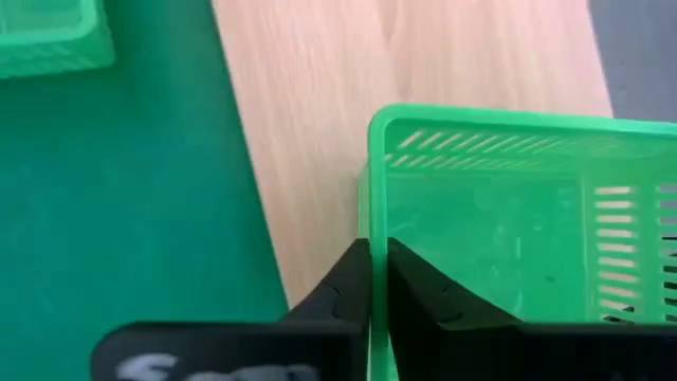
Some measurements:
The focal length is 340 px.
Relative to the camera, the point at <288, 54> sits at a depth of 138 mm.
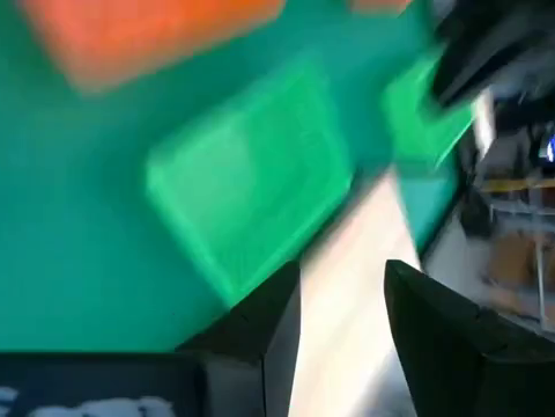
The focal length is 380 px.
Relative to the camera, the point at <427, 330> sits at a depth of 75 mm.
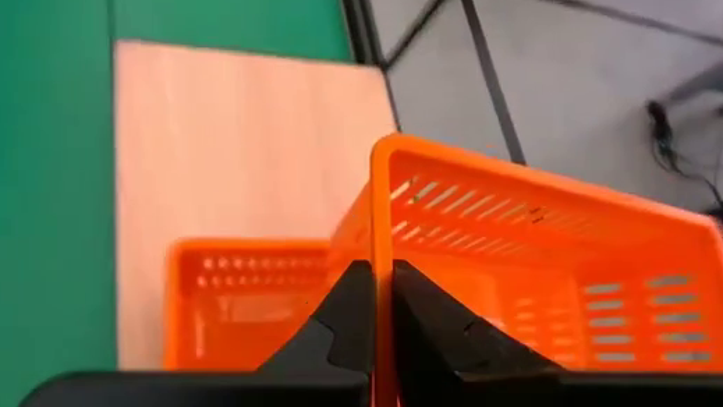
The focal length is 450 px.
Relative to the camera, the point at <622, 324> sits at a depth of 200 mm.
